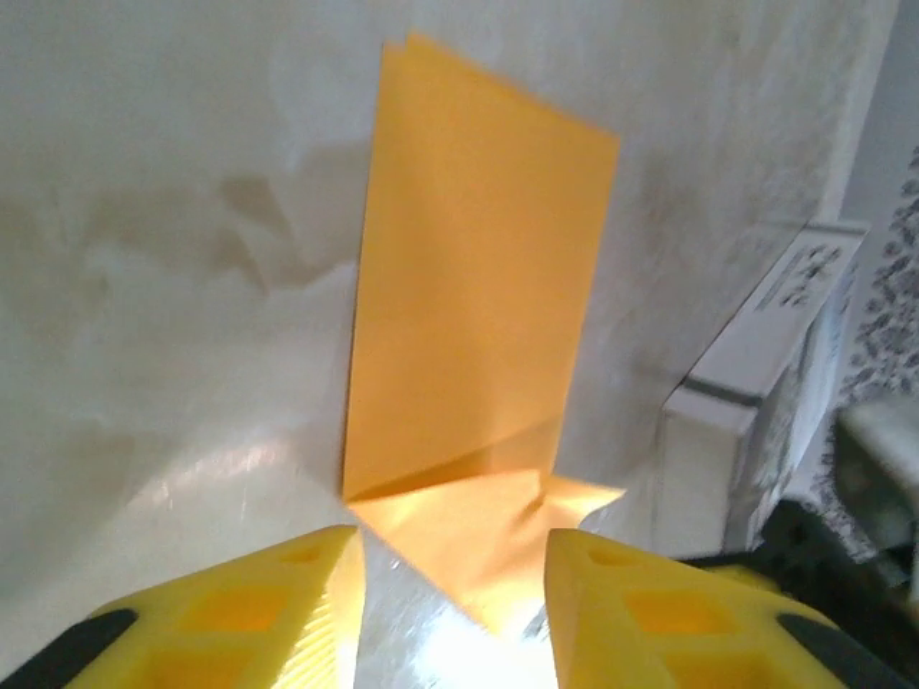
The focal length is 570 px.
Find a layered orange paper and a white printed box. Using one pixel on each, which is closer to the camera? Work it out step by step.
Layered orange paper: at (490, 190), depth ≈ 14.4 cm
White printed box: at (741, 416), depth ≈ 27.1 cm
Comparison: 14.4 < 27.1
Closer to the camera: layered orange paper
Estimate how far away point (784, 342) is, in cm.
31.5
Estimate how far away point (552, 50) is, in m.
0.15
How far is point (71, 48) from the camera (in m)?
0.07
